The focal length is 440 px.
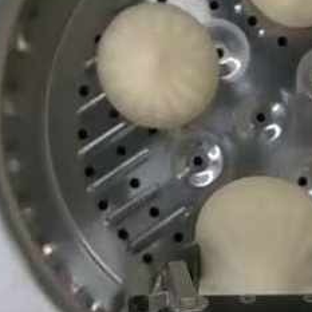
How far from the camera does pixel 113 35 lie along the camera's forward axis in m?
0.263

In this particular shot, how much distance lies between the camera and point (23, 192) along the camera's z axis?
257mm

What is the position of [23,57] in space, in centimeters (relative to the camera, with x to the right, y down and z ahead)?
(-7.3, -5.6, 26.9)

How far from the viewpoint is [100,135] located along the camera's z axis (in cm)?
30.1

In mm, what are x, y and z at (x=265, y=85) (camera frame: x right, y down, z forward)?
(73, -47, 286)

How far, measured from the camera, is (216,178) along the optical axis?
29.0 centimetres

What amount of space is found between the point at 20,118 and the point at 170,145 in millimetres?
90

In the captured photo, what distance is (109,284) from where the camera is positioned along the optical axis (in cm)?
28.6

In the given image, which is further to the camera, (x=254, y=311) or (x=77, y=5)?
(x=77, y=5)

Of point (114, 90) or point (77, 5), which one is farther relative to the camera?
point (77, 5)

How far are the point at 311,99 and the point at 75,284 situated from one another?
0.182 metres

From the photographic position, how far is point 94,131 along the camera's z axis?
0.301 metres

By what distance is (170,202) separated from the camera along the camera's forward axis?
0.966 ft

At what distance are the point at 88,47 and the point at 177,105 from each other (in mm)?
80

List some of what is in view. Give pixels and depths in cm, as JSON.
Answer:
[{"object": "steamer", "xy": [31, 168], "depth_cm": 28.3}]

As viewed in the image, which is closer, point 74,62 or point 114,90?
point 114,90

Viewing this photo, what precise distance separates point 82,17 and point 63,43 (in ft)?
0.068

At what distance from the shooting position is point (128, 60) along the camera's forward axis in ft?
0.838
